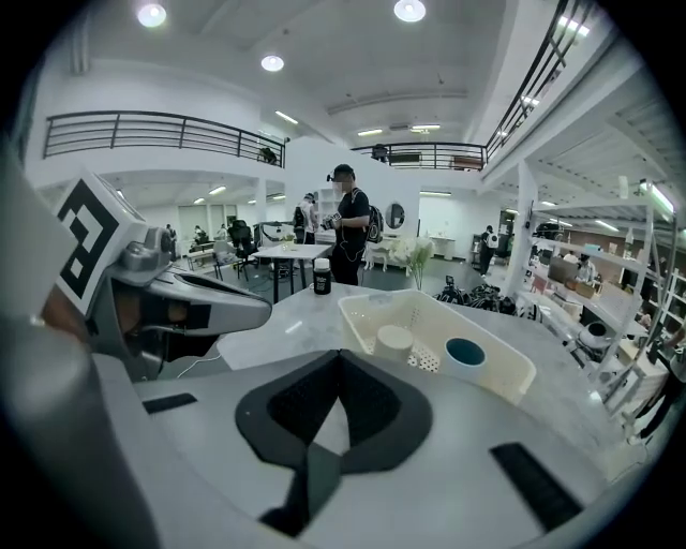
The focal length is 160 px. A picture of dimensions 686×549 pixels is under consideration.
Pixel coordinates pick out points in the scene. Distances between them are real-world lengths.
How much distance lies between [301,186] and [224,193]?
8.843ft

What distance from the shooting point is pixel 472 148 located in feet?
10.301

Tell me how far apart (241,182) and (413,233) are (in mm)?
4861

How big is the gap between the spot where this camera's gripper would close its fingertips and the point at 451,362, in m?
0.252

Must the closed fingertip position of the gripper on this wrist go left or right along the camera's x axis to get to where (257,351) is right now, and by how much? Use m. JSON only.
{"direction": "left", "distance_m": 0.224}

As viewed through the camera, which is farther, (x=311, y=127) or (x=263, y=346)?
(x=311, y=127)

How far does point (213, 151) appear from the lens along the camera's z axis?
8.920ft

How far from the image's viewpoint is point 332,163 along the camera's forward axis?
145.03 inches

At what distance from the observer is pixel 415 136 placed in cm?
388.5

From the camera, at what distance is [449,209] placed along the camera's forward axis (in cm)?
436.2

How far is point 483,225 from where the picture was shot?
13.013 ft

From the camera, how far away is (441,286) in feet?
9.192

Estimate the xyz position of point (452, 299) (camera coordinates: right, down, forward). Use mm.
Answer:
(1196, 294, 1550)

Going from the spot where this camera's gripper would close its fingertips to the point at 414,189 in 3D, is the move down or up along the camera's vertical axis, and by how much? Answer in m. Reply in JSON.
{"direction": "up", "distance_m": 1.889}

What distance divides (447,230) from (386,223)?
256.4cm

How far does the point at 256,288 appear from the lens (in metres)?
2.525

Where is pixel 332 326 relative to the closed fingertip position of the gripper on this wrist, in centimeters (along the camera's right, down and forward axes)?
(-2.6, 12.4, 41.0)

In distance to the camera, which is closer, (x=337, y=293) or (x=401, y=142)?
(x=337, y=293)

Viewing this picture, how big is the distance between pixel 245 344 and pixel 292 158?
17.373 feet

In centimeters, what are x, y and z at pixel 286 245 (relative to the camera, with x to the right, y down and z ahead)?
(-67.0, -33.1, 186.3)

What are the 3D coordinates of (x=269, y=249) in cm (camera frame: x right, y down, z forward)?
(-86.8, -27.7, 181.5)

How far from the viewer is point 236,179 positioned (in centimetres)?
362.8

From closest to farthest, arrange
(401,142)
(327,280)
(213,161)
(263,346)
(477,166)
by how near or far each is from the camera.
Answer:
(263,346)
(327,280)
(213,161)
(477,166)
(401,142)

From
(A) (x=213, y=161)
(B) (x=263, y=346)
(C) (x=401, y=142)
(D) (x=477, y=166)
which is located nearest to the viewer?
(B) (x=263, y=346)

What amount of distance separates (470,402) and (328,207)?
4.281 m

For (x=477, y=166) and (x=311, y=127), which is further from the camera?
(x=311, y=127)

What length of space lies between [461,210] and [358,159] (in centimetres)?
349.5
